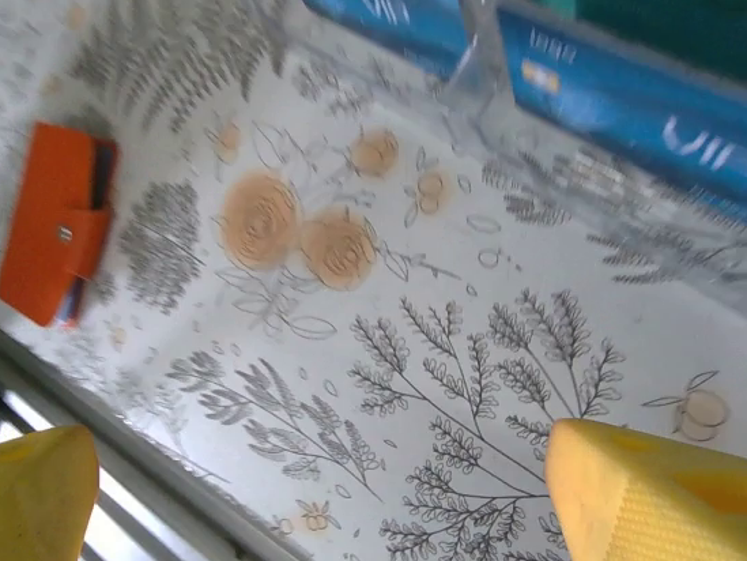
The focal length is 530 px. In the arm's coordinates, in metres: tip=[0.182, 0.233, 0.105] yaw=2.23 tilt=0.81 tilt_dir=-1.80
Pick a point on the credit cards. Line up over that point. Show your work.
Credit cards: at (71, 301)
Going straight down, the gripper lands at: (478, 394)
Offset right in the picture ≈ -0.205 m
Offset up in the picture ≈ 0.037 m
Picture right, in the arm's axes = (cos(yaw), sin(yaw)) = (cos(2.23), sin(2.23)) = (-0.612, 0.790)
Picture up, in the arm's axes = (-sin(yaw), cos(yaw)) = (-0.790, -0.612)
Move = offset right × picture right + offset up × picture up = -0.205 × (-0.612, 0.790) + 0.037 × (-0.790, -0.612) = (0.096, -0.185) m
Target = tip + move = (0.182, 0.233) + (0.096, -0.185) = (0.278, 0.048) m
Distance to move = √(0.096² + (-0.185)²) = 0.208 m
Lined up before moving (within 0.02 m)? 0.208 ≥ 0.02, so no
